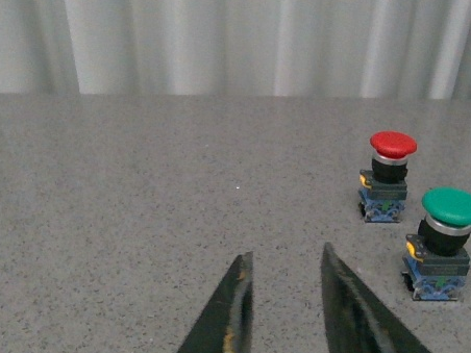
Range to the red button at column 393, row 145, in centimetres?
approximately 34.5 cm
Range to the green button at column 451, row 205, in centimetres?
approximately 27.1 cm
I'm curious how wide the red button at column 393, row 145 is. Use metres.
approximately 0.035 m
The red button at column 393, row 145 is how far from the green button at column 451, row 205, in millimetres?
approximately 87 mm
